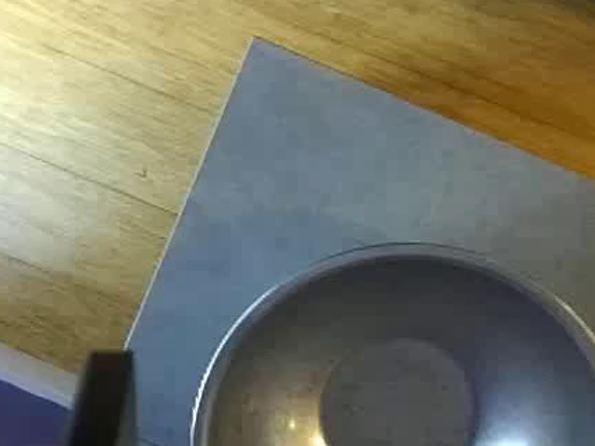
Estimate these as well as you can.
| closer to viewer pixel (103,324) vs pixel (540,343) | Pixel (540,343). |
| distance the steel bowl seen at (280,396) to pixel (210,327) | 5.5 cm. |
| direct distance pixel (545,328)–pixel (540,343) | 1.7 cm. |
| range to pixel (588,235) | 52.9 cm. |
| the steel bowl seen at (280,396) depth (from camera) | 52.3 cm. |
| pixel (210,327) depth (from camera) | 54.4 cm. |
| pixel (545,328) depth estimate | 47.0 cm. |
